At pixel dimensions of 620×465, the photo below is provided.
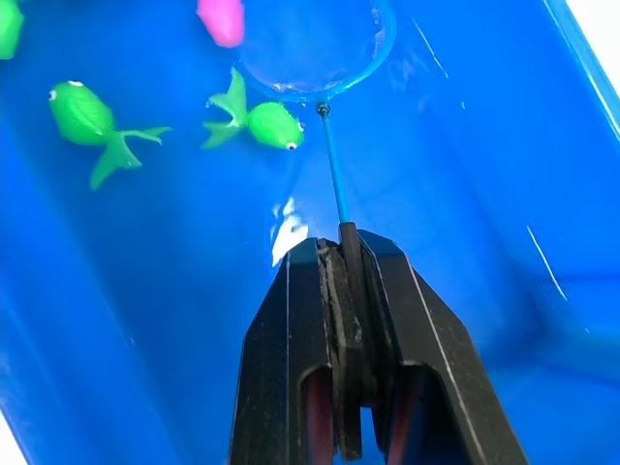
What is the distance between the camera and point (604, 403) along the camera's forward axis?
124 millimetres

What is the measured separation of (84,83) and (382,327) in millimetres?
157

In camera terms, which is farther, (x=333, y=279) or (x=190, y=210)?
(x=190, y=210)

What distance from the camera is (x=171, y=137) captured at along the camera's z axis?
16.0 centimetres

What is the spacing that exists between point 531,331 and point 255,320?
0.154 m

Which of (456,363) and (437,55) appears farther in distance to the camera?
(437,55)

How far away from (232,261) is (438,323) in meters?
0.109

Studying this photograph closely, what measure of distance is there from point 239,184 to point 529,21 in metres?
0.128

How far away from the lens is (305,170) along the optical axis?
0.558 ft

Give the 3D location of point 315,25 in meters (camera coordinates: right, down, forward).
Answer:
(0.004, -0.093, 0.173)

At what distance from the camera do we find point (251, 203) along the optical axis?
164 millimetres

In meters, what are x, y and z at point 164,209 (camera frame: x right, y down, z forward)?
(-0.058, -0.008, 0.155)

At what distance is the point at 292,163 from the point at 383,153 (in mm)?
43

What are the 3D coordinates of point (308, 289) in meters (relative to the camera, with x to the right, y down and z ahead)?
(0.000, 0.011, 0.069)

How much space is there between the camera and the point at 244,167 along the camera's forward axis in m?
0.165

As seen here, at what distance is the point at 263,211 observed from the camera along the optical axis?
16.4cm

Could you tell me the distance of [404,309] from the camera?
6.4cm

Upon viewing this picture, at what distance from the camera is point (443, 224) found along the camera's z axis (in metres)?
0.177

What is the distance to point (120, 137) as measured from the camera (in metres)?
0.151

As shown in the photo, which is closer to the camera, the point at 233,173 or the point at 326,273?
the point at 326,273

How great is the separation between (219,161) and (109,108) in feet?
0.158
